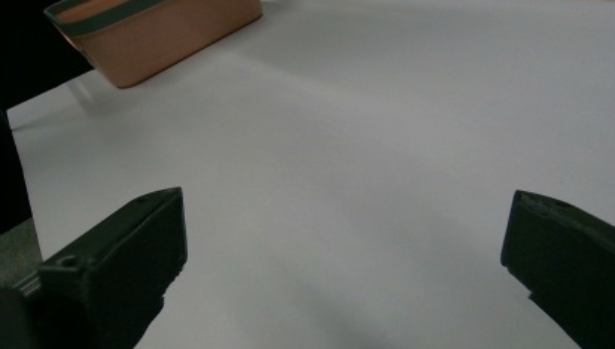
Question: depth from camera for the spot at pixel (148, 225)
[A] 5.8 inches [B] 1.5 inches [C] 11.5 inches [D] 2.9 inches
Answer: D

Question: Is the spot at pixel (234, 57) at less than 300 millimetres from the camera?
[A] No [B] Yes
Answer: A

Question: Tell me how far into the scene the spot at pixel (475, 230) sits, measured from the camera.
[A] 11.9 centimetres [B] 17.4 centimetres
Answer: B

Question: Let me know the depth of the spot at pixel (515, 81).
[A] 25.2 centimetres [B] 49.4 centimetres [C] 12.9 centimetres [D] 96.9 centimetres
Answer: A

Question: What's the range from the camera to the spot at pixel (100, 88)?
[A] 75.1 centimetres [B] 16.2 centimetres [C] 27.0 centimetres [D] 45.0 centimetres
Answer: D

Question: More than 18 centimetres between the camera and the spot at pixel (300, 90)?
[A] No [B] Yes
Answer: B

